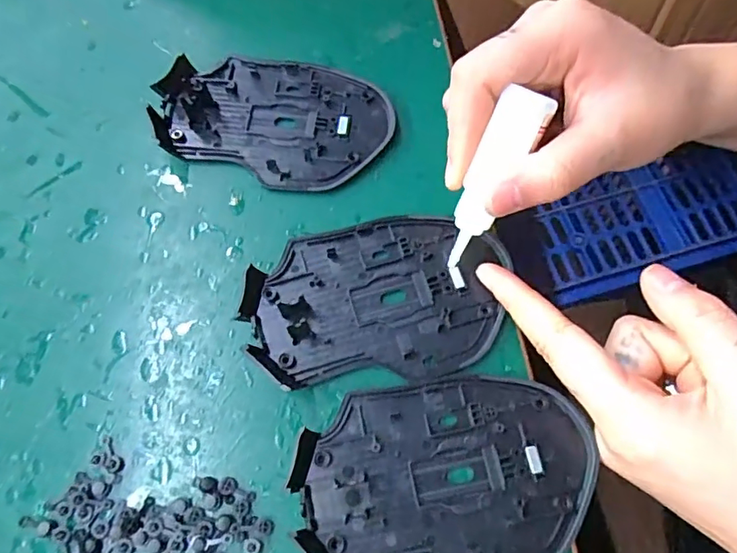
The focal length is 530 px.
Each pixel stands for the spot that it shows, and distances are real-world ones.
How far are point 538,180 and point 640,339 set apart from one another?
76 mm

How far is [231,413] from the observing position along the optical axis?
21.7 centimetres

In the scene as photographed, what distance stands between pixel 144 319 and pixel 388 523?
0.133 metres

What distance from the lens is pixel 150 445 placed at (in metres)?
0.212

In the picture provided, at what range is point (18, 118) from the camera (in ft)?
0.895

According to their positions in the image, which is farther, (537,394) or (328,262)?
(328,262)

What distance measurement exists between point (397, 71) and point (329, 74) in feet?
0.120

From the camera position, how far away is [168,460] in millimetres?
210

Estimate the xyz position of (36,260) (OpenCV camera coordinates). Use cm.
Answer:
(-15.2, -0.7, 24.2)

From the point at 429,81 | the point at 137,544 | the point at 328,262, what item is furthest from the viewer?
the point at 429,81

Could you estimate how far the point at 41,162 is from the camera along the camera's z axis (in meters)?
0.261

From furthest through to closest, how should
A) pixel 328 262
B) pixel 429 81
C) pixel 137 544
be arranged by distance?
pixel 429 81 → pixel 328 262 → pixel 137 544

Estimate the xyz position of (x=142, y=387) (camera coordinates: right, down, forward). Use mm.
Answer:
(-94, 47, 221)

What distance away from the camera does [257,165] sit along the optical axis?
0.258 meters

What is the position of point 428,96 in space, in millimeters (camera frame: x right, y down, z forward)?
(32, -96, 279)

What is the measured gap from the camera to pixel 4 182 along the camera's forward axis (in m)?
0.258

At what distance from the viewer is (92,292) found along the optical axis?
23.6 cm

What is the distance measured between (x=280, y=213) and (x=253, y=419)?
9.5cm

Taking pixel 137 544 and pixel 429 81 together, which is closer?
pixel 137 544

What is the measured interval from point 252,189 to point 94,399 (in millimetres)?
115

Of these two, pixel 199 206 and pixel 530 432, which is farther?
pixel 199 206

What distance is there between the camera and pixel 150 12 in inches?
11.76

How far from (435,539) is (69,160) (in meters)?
0.242
